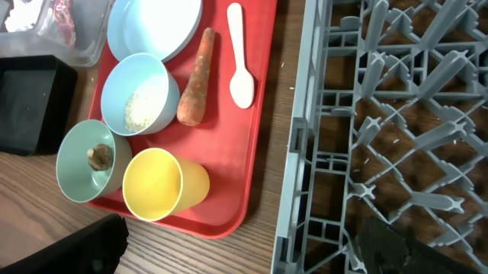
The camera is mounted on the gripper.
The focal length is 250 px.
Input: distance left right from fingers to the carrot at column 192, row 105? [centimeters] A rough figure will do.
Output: left by 6
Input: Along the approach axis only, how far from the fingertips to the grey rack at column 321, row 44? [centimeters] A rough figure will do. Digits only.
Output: 20
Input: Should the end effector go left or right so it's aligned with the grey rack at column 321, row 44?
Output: right
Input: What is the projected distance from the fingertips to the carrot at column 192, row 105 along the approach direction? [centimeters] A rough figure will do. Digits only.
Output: 23
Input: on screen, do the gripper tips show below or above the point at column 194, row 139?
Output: below
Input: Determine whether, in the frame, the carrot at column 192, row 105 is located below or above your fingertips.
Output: above
